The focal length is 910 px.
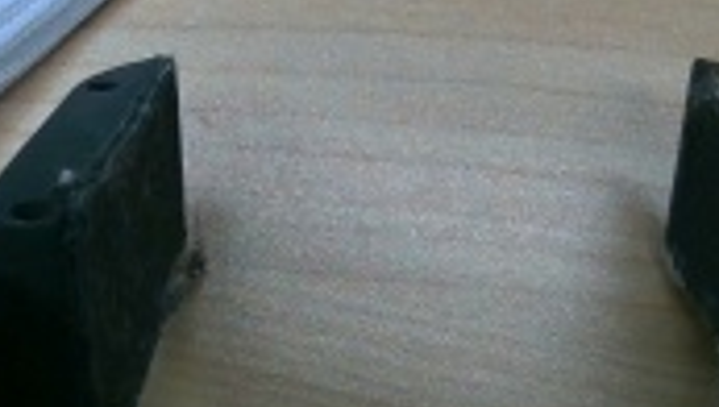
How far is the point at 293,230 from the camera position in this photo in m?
0.107

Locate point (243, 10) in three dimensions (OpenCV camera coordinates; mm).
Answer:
(-16, -26, 119)

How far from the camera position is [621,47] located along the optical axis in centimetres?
11.7

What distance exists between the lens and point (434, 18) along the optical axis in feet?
0.389

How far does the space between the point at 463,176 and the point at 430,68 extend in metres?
0.016

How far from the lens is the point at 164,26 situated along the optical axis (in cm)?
11.8

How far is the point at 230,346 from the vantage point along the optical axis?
0.102 metres

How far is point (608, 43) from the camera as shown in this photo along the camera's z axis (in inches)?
4.61

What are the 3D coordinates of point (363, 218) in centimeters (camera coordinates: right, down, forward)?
(0.0, 0.1, 10.8)

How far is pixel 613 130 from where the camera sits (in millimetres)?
112

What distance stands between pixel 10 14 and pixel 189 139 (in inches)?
1.12

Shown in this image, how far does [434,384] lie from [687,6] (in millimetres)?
61

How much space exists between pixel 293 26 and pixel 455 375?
0.161ft

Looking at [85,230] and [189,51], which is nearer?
[85,230]

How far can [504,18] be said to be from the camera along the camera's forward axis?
119 mm

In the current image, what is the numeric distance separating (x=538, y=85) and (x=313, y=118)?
2.9 cm

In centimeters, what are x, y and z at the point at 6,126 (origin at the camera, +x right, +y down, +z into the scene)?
(-4.4, -1.0, 11.2)

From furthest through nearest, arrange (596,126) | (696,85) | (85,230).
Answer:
(596,126) > (696,85) > (85,230)

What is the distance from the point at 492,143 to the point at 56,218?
0.061 metres

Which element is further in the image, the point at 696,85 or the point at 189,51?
the point at 189,51

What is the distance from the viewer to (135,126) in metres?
0.078

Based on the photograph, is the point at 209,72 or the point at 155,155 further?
the point at 209,72

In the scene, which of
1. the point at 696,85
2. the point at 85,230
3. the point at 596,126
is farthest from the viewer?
the point at 596,126
